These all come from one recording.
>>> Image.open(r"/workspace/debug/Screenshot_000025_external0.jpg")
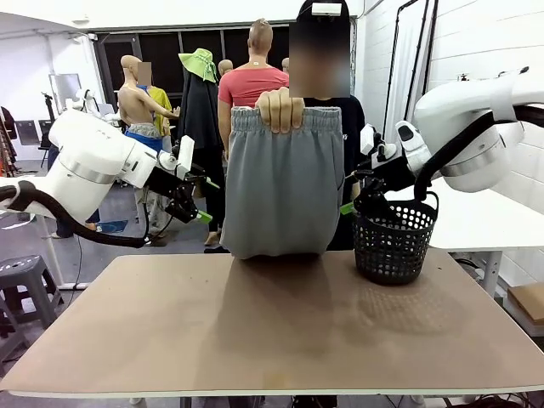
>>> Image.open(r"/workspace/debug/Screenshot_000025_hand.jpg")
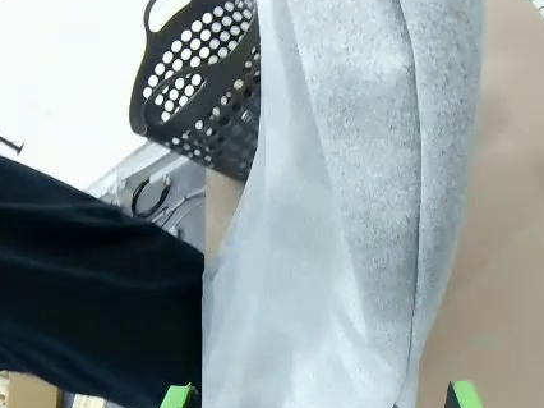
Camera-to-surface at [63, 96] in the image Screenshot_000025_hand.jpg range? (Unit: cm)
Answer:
200.6
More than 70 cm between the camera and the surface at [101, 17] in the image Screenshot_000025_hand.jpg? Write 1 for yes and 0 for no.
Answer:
1
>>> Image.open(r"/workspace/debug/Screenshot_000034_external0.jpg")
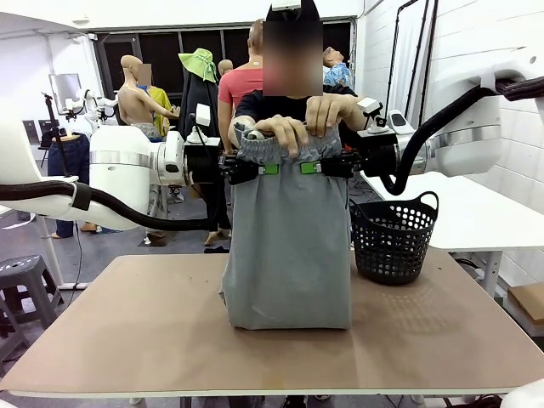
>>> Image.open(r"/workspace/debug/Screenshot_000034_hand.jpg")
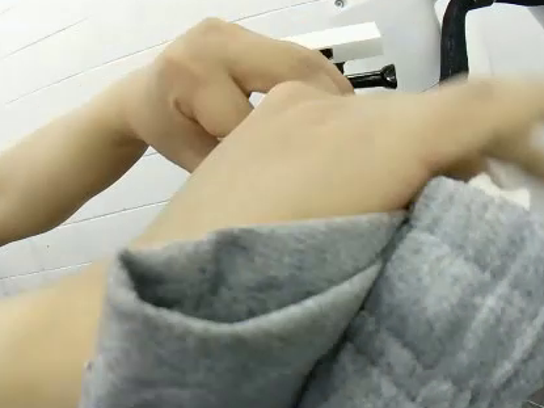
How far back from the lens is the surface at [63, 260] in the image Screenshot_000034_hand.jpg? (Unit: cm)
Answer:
187.6
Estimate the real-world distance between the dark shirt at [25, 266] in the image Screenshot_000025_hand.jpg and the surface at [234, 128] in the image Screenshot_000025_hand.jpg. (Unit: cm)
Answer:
30.1
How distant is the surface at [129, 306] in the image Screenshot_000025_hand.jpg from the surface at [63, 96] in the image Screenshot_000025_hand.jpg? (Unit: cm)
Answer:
177.1
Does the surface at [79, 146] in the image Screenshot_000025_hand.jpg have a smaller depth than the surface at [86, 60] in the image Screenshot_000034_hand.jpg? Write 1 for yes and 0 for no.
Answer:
1
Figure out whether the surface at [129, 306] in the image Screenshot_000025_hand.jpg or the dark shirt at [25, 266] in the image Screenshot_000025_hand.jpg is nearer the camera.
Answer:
dark shirt at [25, 266] in the image Screenshot_000025_hand.jpg
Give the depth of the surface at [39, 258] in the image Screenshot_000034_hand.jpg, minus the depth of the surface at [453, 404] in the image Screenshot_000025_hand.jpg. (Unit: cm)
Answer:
178.0
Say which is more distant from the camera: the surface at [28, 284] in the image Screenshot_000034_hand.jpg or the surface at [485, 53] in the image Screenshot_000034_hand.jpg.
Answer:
surface at [28, 284] in the image Screenshot_000034_hand.jpg
